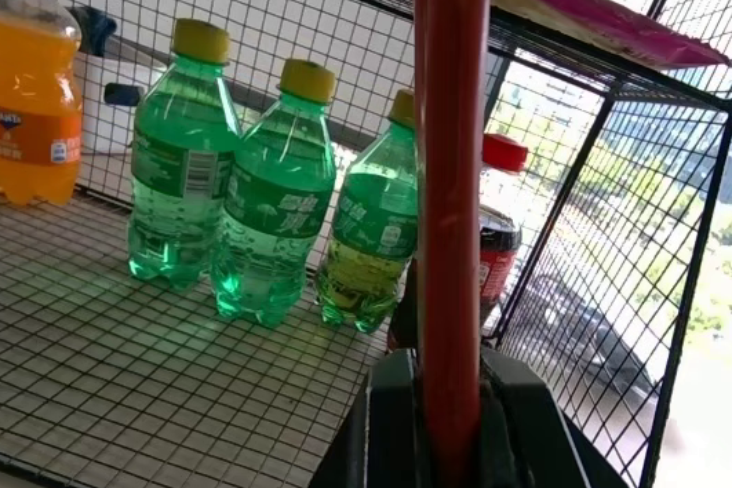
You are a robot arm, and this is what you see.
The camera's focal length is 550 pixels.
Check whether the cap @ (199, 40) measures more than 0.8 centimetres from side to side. Yes.
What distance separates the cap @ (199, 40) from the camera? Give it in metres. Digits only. 0.294
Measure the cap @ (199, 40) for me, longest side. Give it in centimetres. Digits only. 2.9
